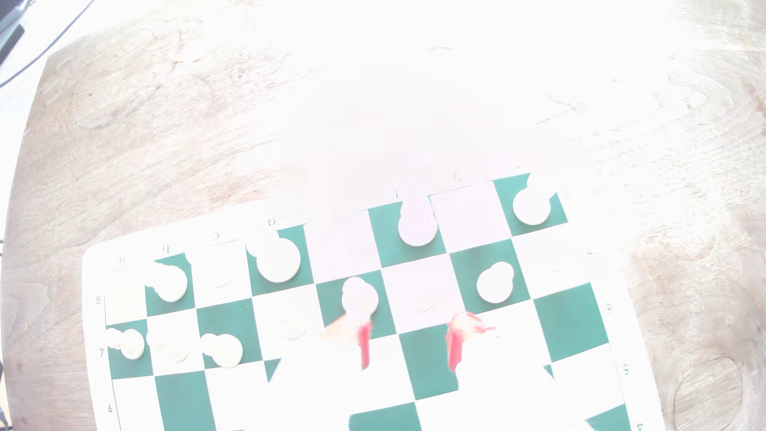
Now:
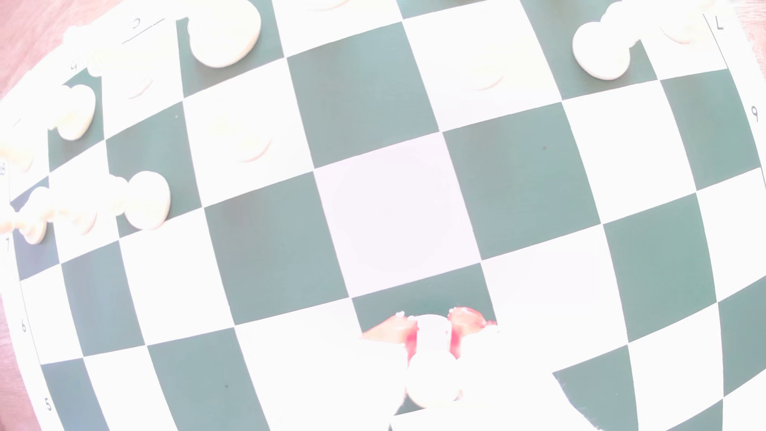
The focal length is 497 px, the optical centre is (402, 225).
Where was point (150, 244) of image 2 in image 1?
[229, 380]
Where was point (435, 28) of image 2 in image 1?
[399, 274]
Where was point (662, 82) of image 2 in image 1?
[534, 300]
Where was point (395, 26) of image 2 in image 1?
[376, 272]
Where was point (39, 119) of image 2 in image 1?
[138, 277]
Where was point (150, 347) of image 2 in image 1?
out of view
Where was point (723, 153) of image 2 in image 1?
[576, 338]
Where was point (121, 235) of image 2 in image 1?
[206, 367]
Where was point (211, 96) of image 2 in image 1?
[270, 299]
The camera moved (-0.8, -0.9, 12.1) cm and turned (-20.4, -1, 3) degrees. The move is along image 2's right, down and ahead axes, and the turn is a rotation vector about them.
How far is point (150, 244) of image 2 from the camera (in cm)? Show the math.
Same point in image 1: (229, 380)
Lens distortion: too large to triangulate
Depth by eye ≈ 14.1 cm
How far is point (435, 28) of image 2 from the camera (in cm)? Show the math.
Same point in image 1: (399, 274)
Lens distortion: too large to triangulate
Depth by eye ≈ 13.7 cm
